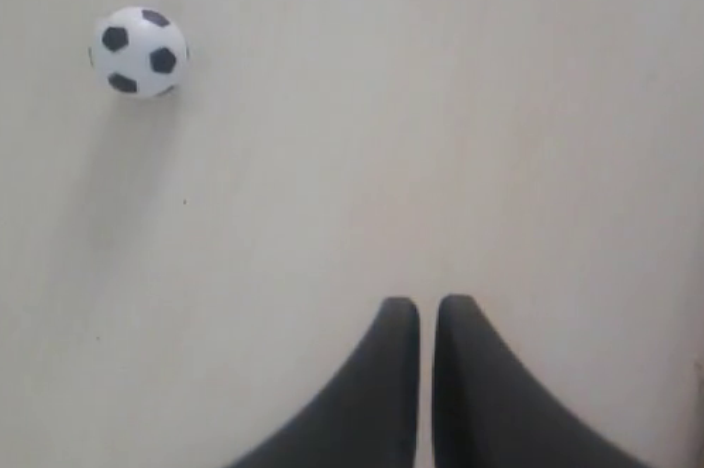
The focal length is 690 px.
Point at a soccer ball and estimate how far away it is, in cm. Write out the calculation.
Location: (138, 51)
Edges: (128, 93), (151, 10)
Size in the image = √((151 − 128)² + (93 − 10)²) = 86 px
Real size ≈ 3.2 cm
Depth = focal length × real size ÷ size in the image = 690 × 3.2 ÷ 86 = 25.7 cm
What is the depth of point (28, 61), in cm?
29.8
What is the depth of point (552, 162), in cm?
26.4
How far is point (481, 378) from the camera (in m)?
0.09
